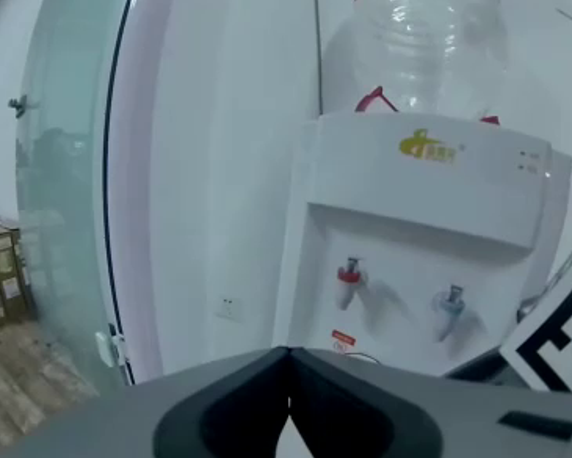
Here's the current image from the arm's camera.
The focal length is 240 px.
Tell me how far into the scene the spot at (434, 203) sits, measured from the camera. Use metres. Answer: The depth is 0.207m.
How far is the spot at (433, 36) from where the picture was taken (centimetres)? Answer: The spot at (433, 36) sits about 39.0cm away.
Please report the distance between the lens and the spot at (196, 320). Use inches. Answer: Approximately 24.7in.
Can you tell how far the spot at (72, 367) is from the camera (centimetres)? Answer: Looks like 61.6cm.
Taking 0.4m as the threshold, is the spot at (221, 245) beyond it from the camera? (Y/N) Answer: Y
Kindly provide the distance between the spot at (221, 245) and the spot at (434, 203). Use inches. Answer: Somewhere around 21.5in.
